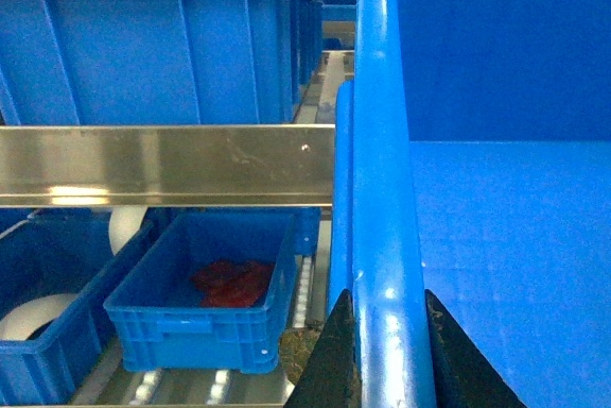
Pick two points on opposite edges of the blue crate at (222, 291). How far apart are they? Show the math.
Real span ≈ 35.4 cm
Edge pixels: (115, 291), (293, 291)
Apparent span = 293 - 115 = 178 px
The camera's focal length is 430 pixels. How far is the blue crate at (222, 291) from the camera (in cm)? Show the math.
Distance = focal length × real span / apparent span = 430 × 35.4 / 178 = 85.5 cm
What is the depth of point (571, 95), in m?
0.29
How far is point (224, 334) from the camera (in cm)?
81.2
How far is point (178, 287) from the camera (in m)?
1.00
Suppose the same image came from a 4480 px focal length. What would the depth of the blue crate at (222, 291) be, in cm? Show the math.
Distance = focal length × real span / apparent span = 4480 × 35.4 / 178 = 891.0 cm
